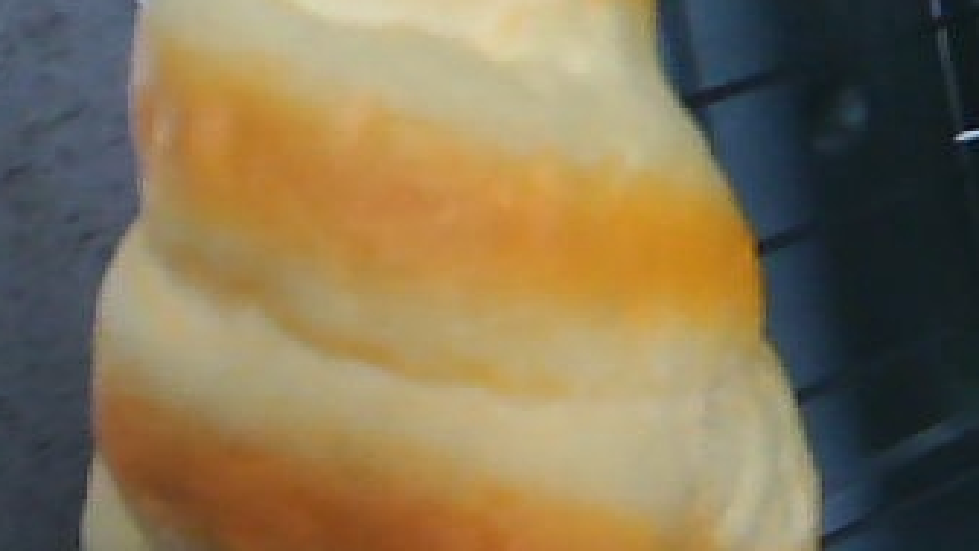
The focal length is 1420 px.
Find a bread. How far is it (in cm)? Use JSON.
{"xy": [441, 392], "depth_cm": 9.7}
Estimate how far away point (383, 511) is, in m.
0.096
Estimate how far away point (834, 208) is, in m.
0.291
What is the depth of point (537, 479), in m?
0.097
